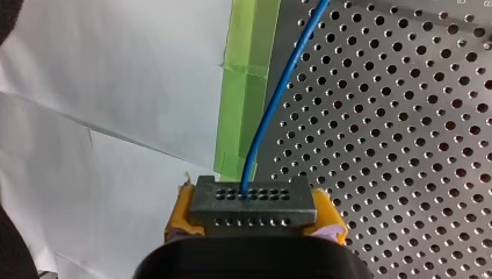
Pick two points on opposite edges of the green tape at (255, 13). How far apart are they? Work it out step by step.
Physical size ≈ 4.8 cm
Opposite edges: (222, 85), (265, 91)
Size in the image = √((265 − 222)² + (91 − 85)²) = 43 px
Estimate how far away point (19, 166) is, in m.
0.547
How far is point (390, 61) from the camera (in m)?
0.320
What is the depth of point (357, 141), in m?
0.346
